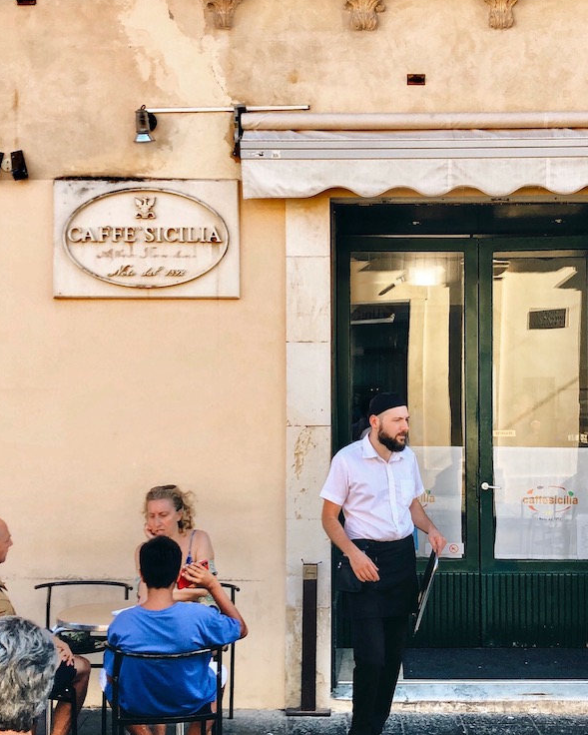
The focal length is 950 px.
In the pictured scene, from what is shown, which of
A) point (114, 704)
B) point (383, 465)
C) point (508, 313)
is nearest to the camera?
point (114, 704)

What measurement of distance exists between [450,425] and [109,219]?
2.84 m

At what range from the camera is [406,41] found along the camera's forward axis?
20.2ft

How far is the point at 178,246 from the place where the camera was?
6110mm

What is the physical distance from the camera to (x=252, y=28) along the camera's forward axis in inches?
245

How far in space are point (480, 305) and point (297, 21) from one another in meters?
2.35

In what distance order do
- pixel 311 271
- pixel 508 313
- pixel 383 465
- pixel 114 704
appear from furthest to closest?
pixel 508 313
pixel 311 271
pixel 383 465
pixel 114 704

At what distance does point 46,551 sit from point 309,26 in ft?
12.3

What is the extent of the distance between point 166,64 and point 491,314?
284 centimetres

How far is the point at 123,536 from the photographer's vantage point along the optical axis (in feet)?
19.9

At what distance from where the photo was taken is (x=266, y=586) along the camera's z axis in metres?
5.96

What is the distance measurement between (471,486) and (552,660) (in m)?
1.36

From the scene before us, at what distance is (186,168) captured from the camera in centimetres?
616

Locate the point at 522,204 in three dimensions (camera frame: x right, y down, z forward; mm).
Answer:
(1590, -1127, 6603)

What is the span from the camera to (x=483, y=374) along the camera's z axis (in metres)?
6.95

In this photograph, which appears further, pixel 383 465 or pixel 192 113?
pixel 192 113

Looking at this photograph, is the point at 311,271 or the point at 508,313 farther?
the point at 508,313

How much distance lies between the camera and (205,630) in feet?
14.1

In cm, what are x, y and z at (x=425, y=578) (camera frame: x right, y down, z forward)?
(73, 117, 515)

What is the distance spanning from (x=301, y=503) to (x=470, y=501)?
1.57m

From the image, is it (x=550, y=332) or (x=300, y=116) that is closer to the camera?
(x=300, y=116)

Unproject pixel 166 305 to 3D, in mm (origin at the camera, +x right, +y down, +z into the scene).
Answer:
(-812, -392, 6132)

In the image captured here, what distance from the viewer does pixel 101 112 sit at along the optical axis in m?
6.23
